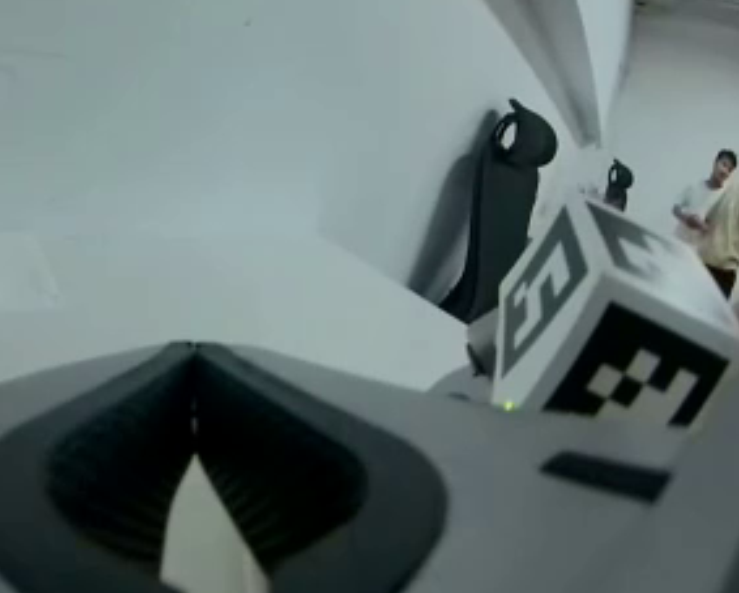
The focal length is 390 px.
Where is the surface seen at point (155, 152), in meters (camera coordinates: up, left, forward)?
(0.145, 0.221, 0.355)

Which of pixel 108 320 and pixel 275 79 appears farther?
pixel 275 79

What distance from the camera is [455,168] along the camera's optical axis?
1.097 meters

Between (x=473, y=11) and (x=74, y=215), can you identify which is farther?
(x=473, y=11)

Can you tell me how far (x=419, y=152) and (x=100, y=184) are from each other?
2.277 ft

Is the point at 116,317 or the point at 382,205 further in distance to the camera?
the point at 382,205

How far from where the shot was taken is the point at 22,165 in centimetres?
24.5

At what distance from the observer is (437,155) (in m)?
0.953

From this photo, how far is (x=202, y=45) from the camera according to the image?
0.325 m

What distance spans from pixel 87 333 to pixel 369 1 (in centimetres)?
57.5

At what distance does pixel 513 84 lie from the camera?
1221 mm

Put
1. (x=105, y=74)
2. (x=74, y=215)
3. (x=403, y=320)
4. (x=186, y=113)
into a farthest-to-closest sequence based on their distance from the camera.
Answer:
(x=403, y=320), (x=186, y=113), (x=74, y=215), (x=105, y=74)

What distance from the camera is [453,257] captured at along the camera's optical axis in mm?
1494

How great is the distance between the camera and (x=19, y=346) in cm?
20.8

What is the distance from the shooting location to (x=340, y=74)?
0.528 meters

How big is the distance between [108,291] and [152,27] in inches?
10.30

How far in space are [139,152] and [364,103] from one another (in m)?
0.399

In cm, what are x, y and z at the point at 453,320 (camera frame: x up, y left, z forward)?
(-3.4, -11.4, 59.7)

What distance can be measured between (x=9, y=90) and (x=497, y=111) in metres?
1.276

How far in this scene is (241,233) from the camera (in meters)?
0.540

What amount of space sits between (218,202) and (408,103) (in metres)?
0.452

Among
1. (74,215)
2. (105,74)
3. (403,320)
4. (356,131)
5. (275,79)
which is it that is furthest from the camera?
(356,131)

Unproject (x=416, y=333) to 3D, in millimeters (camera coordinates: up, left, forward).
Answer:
(-44, -56, 520)
